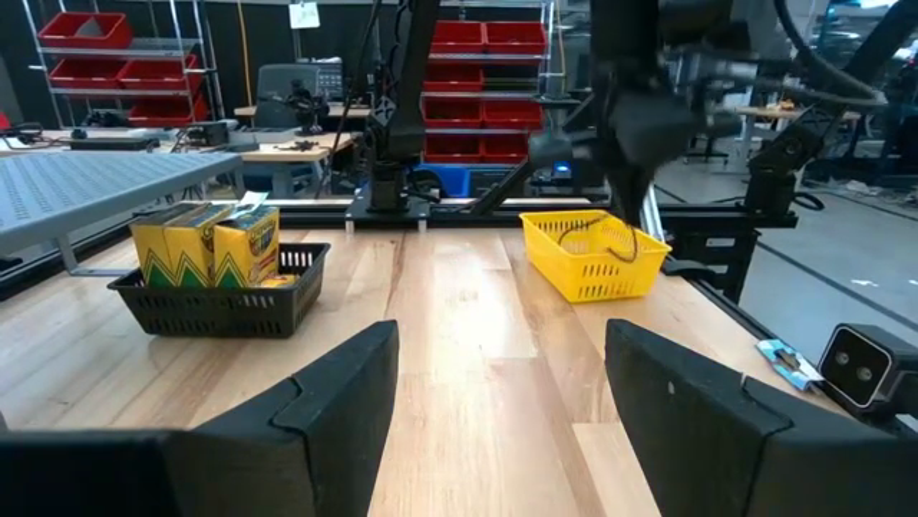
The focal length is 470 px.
Q: As pictured, is the yellow-and-green crayon box seen at 247,234 to the left or the right of the gripper fingers?
A: left
Q: The yellow tray seen at 591,275 is fixed in place; which horizontal direction should the yellow-and-green crayon box seen at 247,234 be shifted to reach it?
A: right
